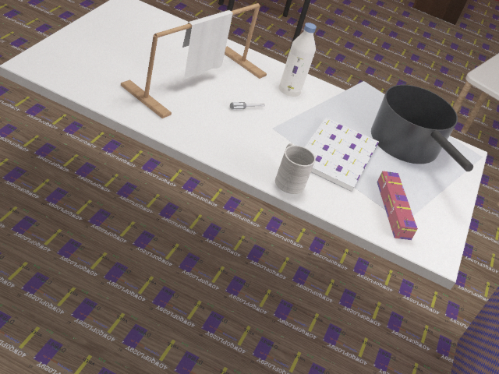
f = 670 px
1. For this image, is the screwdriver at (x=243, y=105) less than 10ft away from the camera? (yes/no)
yes
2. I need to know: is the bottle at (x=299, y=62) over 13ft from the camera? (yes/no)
no
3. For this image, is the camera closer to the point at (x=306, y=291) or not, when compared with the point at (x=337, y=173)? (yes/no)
no
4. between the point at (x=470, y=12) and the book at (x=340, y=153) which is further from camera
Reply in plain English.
Given the point at (x=470, y=12) and the book at (x=340, y=153), the farther one from the lens is the point at (x=470, y=12).
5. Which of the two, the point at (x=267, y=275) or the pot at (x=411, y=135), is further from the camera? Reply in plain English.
In terms of distance to the camera, between the point at (x=267, y=275) and the pot at (x=411, y=135) the larger belongs to the point at (x=267, y=275).
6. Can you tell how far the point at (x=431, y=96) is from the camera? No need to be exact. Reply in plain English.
From the lens, the point at (x=431, y=96) is about 6ft away.
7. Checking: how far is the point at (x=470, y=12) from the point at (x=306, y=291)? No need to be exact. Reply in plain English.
Measured point to point, the point at (x=470, y=12) and the point at (x=306, y=291) are 10ft apart.
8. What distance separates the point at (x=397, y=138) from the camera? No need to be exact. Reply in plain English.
From the viewpoint of this photo, the point at (x=397, y=138) is 6ft away.
